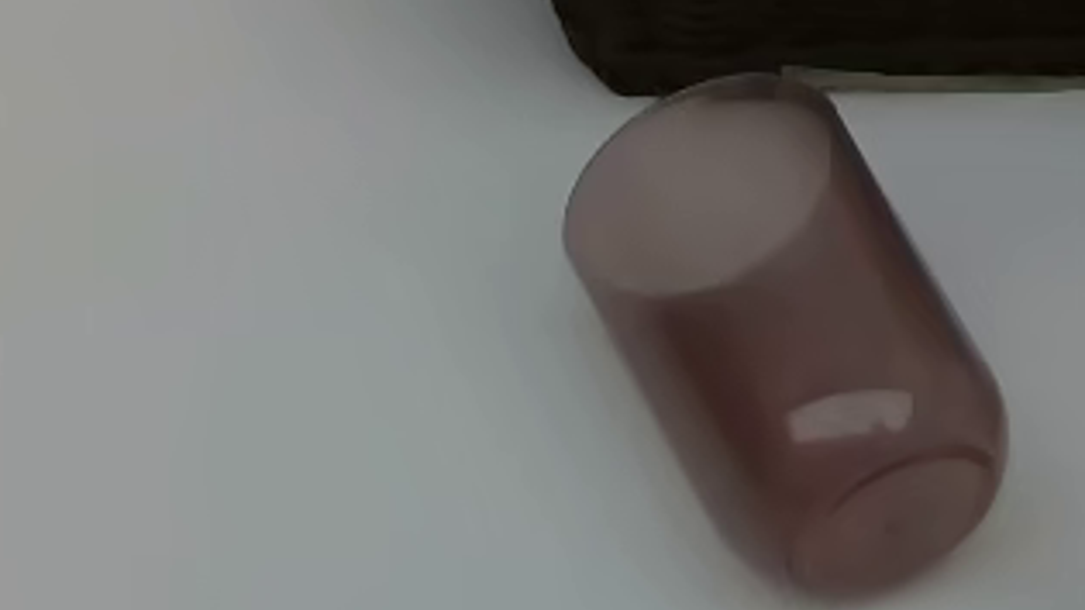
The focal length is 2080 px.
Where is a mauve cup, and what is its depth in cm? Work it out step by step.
Position in the image: (811, 377)
Endpoints: (652, 106), (923, 567)
Span in pixels = √((923 - 652)² + (567 - 106)²) = 535 px
Actual span ≈ 11.3 cm
Distance from the camera = focal length · actual span / span in pixels = 2080 · 11.3 / 535 = 43.9 cm
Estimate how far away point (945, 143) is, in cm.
52.5
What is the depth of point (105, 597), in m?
0.441
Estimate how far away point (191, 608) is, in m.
0.440
